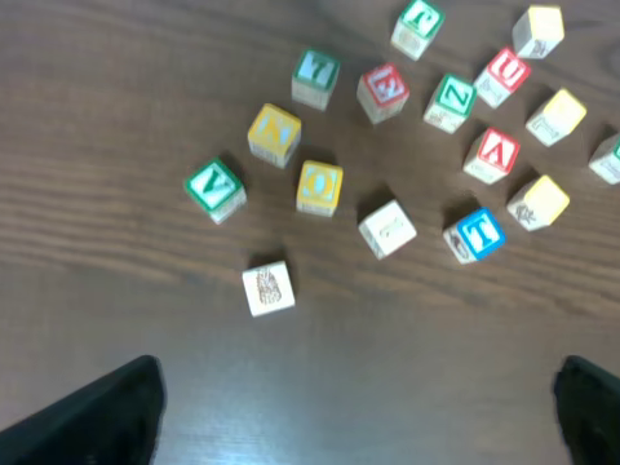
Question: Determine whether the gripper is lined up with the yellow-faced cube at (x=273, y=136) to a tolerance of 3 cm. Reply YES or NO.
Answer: NO

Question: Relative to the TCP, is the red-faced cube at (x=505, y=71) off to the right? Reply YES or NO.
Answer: YES

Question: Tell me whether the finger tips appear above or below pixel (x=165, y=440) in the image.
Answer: above

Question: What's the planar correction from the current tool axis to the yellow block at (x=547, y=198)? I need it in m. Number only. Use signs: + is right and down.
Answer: (+0.152, +0.049)

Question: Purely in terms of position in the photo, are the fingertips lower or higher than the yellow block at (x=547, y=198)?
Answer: lower

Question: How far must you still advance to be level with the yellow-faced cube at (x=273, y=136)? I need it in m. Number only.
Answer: 0.236

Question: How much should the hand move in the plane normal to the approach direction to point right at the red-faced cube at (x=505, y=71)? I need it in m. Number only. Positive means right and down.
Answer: (+0.125, -0.040)

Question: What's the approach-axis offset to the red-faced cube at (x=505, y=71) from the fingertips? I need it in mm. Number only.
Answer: 302

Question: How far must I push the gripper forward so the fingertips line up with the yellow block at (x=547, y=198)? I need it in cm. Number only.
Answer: 24.1

